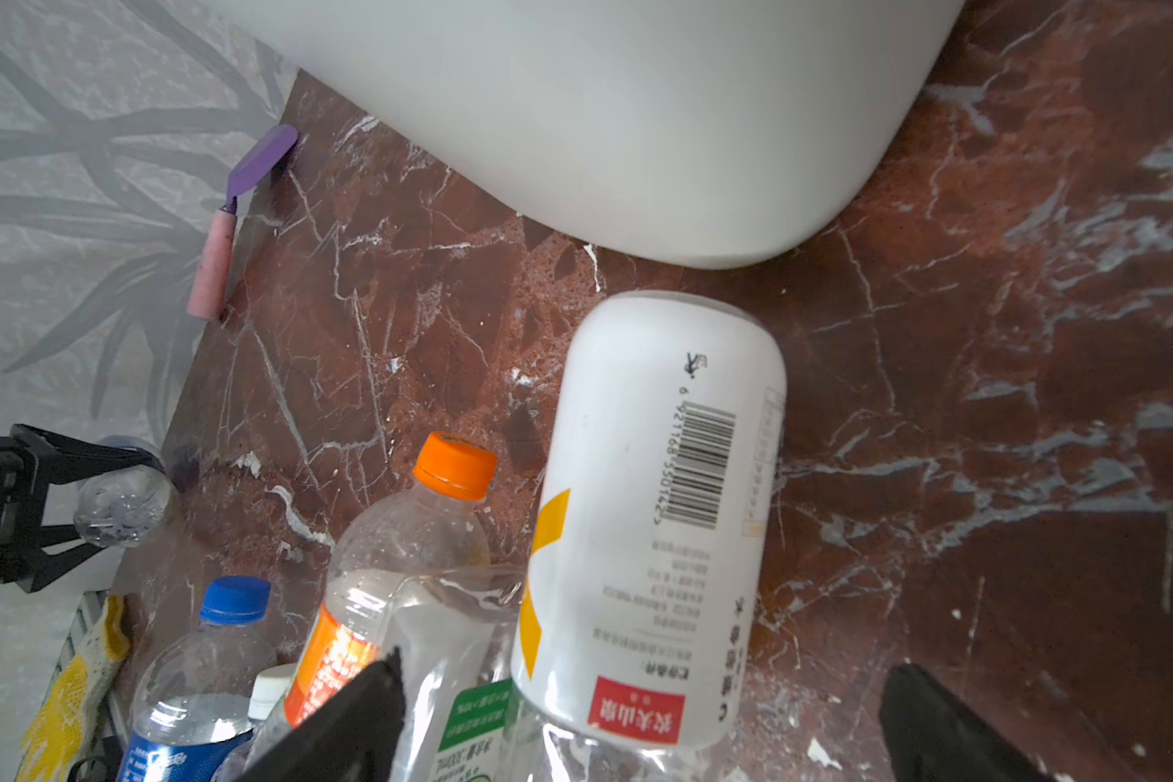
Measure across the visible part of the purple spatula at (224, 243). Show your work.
Real size ≈ 19.5 cm
Edges: (194, 315), (276, 126)
Size in the image = √((276 − 194)² + (315 − 126)²) = 206 px
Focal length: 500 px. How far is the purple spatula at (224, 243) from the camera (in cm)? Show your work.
Depth = focal length × real size / size in the image = 500 × 19.5 / 206 = 47.3 cm
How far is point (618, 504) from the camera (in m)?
0.122
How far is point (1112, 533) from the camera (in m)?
0.122
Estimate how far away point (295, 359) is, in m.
0.388
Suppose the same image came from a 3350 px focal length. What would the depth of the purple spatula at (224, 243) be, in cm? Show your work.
Depth = focal length × real size / size in the image = 3350 × 19.5 / 206 = 317.1 cm
